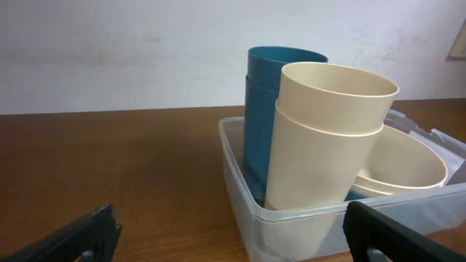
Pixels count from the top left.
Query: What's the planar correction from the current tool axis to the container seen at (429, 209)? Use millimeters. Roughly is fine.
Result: Right 217mm, down 119mm
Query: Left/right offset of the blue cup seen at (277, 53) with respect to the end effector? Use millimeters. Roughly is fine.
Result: Right 57mm
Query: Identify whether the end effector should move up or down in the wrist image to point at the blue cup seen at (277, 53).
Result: Up
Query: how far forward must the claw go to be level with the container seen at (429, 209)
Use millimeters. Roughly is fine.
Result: 123mm
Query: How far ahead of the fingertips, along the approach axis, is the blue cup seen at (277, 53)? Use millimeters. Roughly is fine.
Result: 247mm
